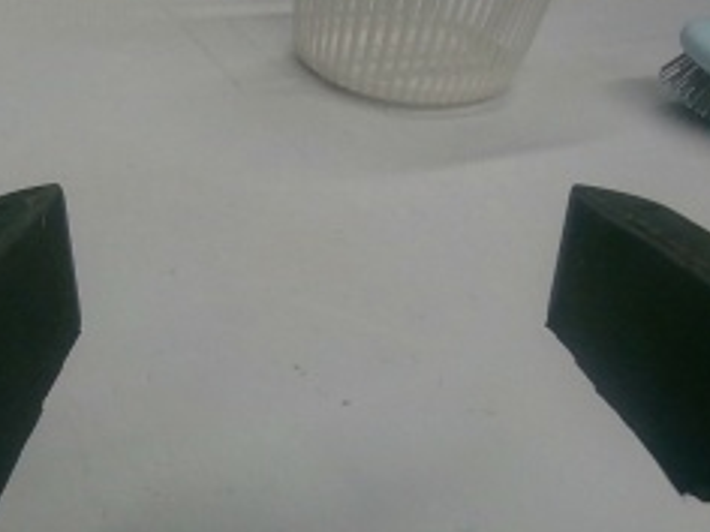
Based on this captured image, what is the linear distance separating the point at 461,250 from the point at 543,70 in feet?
0.681

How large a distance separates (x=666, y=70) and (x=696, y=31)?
0.033 m

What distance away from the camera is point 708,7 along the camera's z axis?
581 mm

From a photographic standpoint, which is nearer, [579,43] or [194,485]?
[194,485]

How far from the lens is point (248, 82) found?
1.049 ft

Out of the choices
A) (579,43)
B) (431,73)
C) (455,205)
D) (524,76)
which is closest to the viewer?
(455,205)

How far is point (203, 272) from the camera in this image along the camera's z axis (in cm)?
20.8

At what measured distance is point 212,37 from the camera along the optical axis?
35.2 cm

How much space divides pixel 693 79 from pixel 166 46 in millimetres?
287

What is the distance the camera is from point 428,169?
0.289 meters

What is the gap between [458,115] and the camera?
1.100ft

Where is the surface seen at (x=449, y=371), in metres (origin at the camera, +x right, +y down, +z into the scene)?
(0.028, 0.032, 0.199)

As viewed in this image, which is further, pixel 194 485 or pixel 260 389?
pixel 260 389

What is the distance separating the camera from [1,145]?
0.236 metres

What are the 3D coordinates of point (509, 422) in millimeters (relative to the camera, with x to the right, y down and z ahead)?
(43, 44, 190)

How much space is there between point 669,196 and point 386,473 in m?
0.218

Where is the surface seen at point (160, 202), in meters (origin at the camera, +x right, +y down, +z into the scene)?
(-0.071, -0.023, 0.231)

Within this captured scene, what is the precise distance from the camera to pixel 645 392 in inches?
3.53

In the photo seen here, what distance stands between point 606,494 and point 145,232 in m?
0.159

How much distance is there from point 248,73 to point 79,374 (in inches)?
8.10

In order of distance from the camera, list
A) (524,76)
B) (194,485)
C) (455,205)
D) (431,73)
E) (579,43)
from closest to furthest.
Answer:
(194,485) → (455,205) → (431,73) → (524,76) → (579,43)

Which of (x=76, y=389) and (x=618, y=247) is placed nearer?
(x=618, y=247)

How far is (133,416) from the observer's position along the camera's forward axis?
16.1 centimetres
